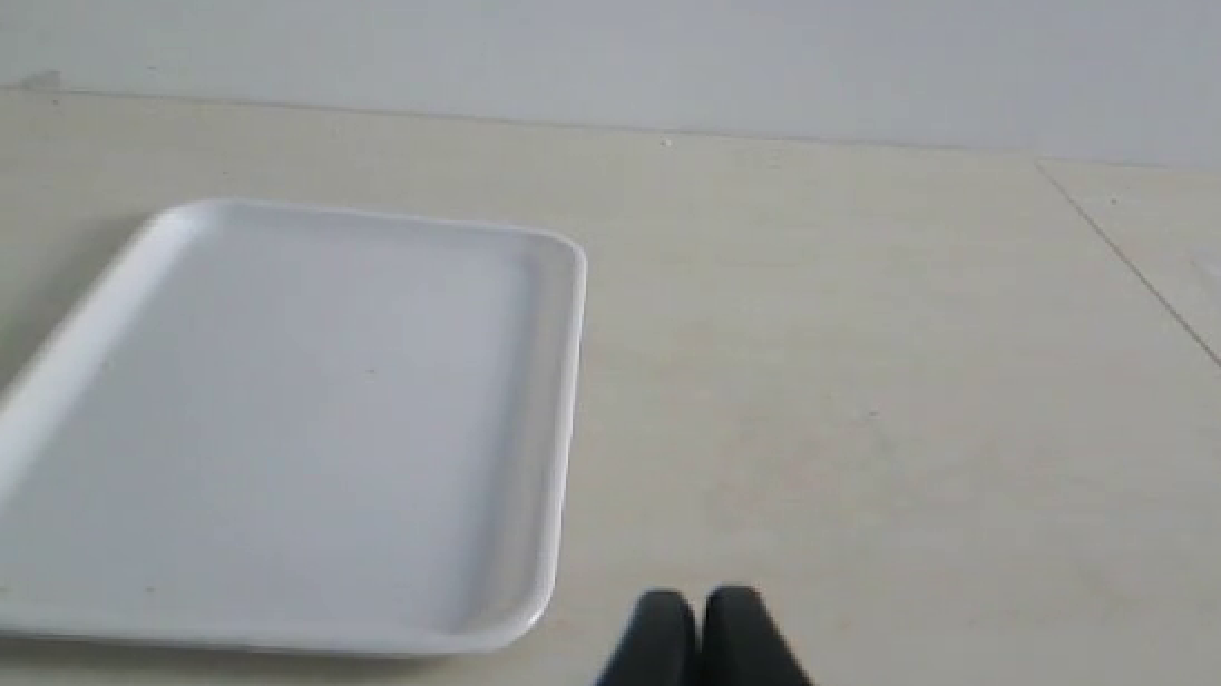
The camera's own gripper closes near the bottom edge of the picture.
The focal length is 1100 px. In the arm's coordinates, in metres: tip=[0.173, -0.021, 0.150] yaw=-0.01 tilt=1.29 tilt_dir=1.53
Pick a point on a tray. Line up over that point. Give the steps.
Tray: pixel (310, 399)
Going straight down, the gripper lands: below the image
Offset right in the image ≈ -0.127 m
Offset up in the image ≈ 0.247 m
Image right, in the arm's axes = (cos(yaw), sin(yaw)) = (cos(-0.01), sin(-0.01)) = (1.000, -0.010)
Image up, in the arm's axes = (-sin(yaw), cos(yaw)) = (0.010, 1.000)
Move = offset right * image right + offset up * image up = -0.127 * (1.000, -0.010) + 0.247 * (0.010, 1.000) = (-0.125, 0.248) m
New position = tip + move = (0.173, -0.021) + (-0.125, 0.248) = (0.048, 0.227) m
Length of the move = sqrt((-0.125)^2 + 0.248^2) = 0.278 m
Lined up before moving (within 0.02 m)? 0.278 >= 0.02, so no
